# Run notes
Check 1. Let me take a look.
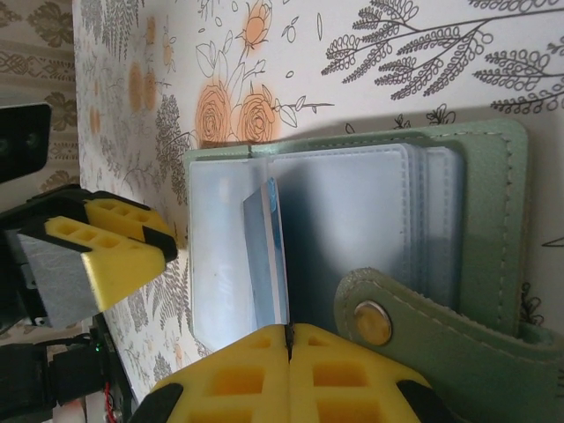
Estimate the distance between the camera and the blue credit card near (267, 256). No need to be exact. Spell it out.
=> Eleven centimetres
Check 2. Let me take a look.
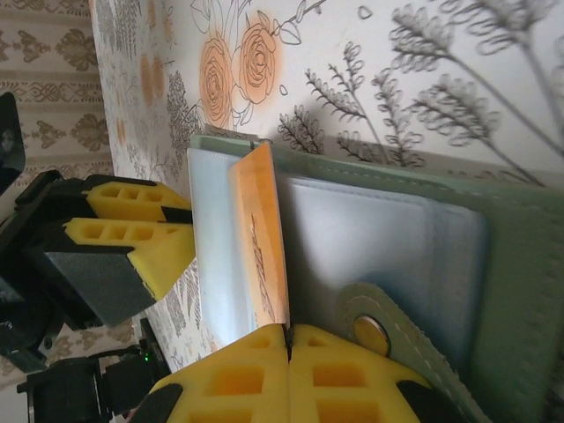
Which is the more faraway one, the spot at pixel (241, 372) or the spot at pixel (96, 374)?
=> The spot at pixel (96, 374)
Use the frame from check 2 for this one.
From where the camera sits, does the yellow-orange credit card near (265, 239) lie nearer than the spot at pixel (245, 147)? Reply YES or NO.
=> YES
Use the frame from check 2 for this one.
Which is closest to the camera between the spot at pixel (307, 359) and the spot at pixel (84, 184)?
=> The spot at pixel (307, 359)
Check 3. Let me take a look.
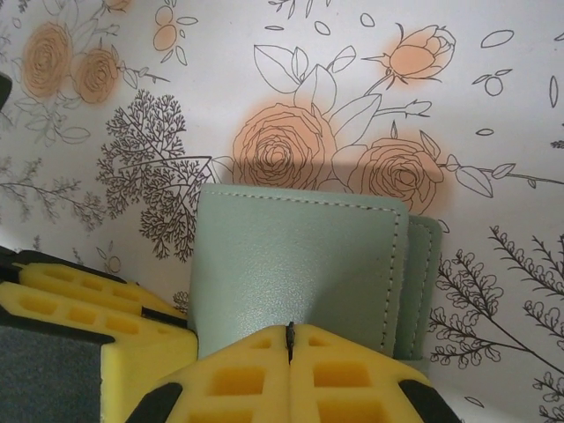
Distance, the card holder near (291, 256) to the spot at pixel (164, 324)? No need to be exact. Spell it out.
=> Five centimetres
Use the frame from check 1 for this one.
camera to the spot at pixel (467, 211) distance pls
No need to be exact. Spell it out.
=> Seven centimetres
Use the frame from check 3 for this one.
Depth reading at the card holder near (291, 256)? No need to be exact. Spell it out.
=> Ten centimetres
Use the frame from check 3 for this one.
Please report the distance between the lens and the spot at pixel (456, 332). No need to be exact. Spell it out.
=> Ten centimetres
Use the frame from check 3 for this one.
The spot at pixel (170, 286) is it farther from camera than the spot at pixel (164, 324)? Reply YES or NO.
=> YES
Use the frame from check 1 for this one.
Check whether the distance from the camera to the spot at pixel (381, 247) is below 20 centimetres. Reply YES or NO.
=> YES
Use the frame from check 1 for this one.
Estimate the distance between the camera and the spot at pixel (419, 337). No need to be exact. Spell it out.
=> Seven centimetres
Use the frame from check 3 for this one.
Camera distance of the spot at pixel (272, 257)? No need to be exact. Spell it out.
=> Eleven centimetres
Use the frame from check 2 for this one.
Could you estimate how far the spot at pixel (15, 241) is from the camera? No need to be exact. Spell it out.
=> Sixteen centimetres
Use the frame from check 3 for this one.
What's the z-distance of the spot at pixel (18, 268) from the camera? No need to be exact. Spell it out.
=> Eleven centimetres
